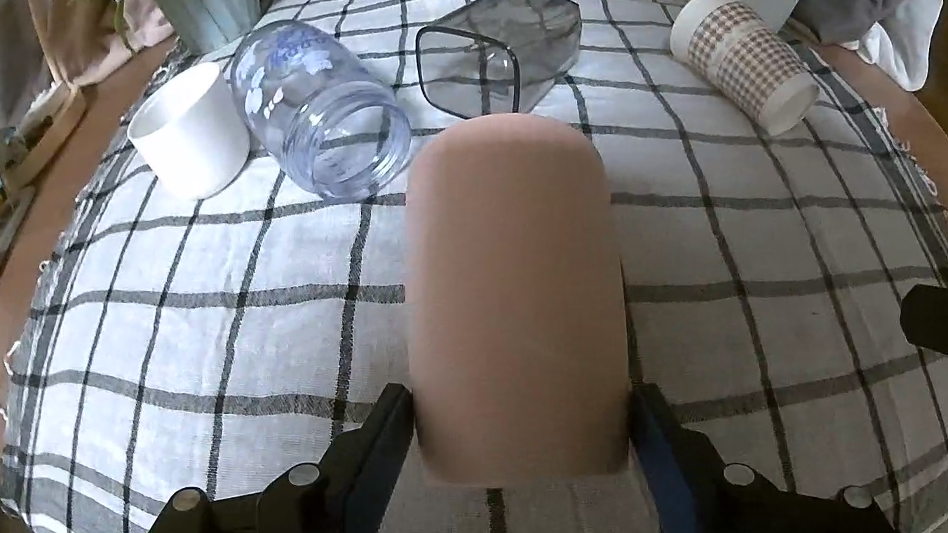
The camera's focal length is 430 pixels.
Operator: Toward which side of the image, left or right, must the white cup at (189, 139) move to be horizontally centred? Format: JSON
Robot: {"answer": "right"}
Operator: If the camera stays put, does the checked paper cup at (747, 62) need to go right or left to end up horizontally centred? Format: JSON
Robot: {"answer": "left"}
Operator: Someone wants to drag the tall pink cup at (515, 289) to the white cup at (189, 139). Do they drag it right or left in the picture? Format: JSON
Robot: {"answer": "left"}
